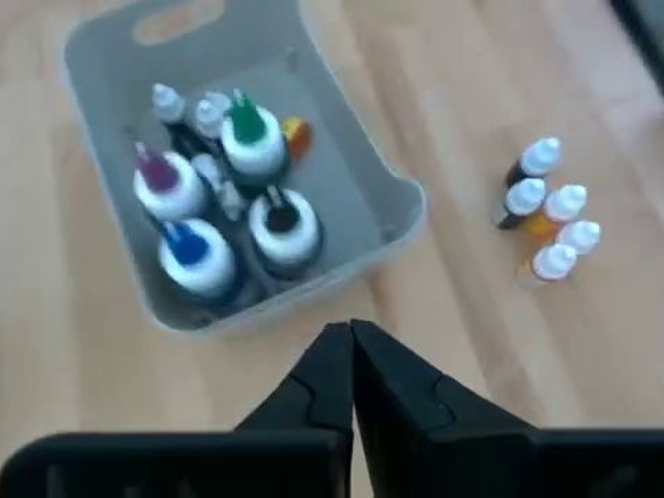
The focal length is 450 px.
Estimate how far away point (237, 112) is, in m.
0.20
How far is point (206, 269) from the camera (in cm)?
18.6
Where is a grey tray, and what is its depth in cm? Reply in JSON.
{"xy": [249, 53], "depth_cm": 29.1}
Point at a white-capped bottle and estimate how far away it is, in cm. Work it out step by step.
Position in the image: (523, 199)
Edge pixels: (507, 190), (531, 214)
Size in the image = √((531 − 507)² + (214 − 190)²) = 34 px
Real size ≈ 1.9 cm
Depth = focal length × real size ÷ size in the image = 450 × 1.9 ÷ 34 = 25.1 cm
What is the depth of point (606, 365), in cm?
25.3
